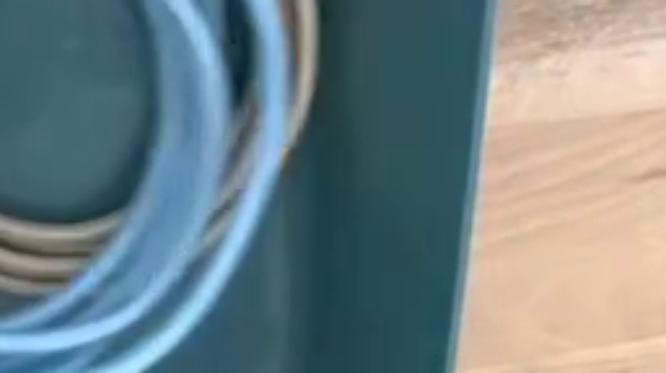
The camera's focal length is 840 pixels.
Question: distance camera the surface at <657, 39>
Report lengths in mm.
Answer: The z-distance from the camera to the surface at <657, 39> is 322mm.

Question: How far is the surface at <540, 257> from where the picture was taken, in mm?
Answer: Relative to the camera, the surface at <540, 257> sits at a depth of 333mm.

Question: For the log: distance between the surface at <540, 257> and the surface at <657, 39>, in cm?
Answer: As the crow flies, the surface at <540, 257> to the surface at <657, 39> is 8.2cm.

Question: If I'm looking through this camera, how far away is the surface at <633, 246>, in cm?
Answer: The surface at <633, 246> appears at a camera distance of 34.9cm.

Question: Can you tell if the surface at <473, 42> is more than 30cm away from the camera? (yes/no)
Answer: no

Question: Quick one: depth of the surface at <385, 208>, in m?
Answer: From the lens, the surface at <385, 208> is about 0.249m away.

